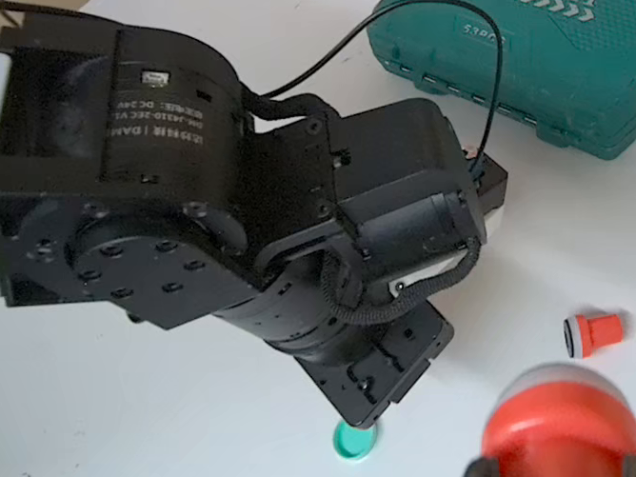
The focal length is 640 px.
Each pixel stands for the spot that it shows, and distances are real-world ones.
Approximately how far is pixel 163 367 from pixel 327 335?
256 mm

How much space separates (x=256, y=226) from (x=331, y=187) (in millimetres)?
31

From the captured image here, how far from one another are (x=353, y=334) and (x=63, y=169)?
0.151 meters

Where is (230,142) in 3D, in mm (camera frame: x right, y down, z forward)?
(-28, -33, 256)

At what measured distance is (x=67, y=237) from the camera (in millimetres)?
236

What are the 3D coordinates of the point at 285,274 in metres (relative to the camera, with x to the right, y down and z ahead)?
(-0.010, 0.012, 0.282)

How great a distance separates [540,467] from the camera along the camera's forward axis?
0.093m

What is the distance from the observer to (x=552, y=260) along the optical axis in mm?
441

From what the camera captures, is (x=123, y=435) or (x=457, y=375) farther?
(x=123, y=435)

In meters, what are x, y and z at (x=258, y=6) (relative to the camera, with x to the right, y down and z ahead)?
(-0.057, -0.223, 0.698)

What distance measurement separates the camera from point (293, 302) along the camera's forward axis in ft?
0.933

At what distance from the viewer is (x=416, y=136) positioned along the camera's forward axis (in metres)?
0.258

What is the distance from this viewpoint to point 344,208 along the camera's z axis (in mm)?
261

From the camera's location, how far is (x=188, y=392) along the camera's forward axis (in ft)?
1.717

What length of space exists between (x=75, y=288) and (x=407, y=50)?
1.140 ft

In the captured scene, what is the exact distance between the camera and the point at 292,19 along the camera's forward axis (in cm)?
66.9

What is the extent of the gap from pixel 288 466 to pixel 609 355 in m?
0.218

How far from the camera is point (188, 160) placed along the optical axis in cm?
24.3

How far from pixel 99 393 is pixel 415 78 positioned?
31.2 cm
